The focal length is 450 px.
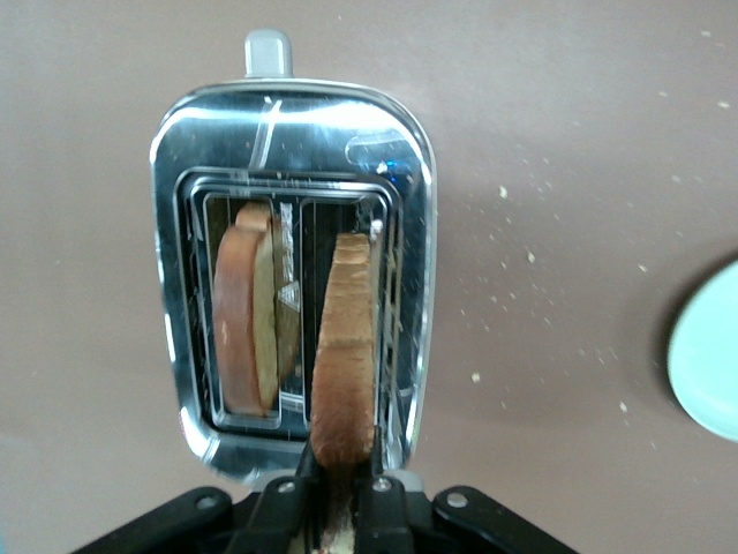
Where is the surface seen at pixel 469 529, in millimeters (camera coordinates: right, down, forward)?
(22, 55, 99)

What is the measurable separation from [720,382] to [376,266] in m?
0.392

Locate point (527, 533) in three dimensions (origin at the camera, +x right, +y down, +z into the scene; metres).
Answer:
(0.034, 0.055, 0.096)

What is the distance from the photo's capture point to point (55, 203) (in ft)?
1.422

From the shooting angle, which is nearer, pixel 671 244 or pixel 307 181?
pixel 307 181

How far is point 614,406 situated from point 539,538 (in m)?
0.416

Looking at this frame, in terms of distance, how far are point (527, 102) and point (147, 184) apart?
0.348 metres

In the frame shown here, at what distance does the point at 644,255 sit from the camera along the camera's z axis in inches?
15.62

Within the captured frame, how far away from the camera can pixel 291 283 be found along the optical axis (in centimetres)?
24.1

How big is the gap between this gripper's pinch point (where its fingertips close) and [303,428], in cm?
11.8

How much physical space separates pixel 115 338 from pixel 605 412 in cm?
52.0

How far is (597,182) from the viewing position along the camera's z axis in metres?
0.380

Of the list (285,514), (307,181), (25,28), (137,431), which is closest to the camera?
(285,514)

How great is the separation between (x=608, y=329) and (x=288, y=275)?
12.93 inches

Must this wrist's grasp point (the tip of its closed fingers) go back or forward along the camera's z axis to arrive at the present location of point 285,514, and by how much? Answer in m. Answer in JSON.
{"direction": "back", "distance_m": 0.060}

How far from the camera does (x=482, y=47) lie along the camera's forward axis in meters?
0.356

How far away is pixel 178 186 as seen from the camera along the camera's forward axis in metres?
0.229

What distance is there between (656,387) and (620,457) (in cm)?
8.9

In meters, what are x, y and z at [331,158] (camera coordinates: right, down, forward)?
(-0.020, -0.059, 0.215)

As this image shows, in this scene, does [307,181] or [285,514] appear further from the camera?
[307,181]

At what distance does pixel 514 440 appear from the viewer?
47.2cm

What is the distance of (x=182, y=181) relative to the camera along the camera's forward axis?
0.748 ft

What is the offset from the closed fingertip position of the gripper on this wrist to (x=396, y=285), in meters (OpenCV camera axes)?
(0.023, -0.060, 0.071)

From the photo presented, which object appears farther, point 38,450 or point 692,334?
point 38,450

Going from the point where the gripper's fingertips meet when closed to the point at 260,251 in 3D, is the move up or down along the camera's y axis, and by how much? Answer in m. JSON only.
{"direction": "up", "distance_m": 0.077}

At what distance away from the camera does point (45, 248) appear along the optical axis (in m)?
0.451

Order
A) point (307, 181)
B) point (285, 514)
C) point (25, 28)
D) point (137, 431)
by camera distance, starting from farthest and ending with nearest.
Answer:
point (137, 431), point (25, 28), point (307, 181), point (285, 514)
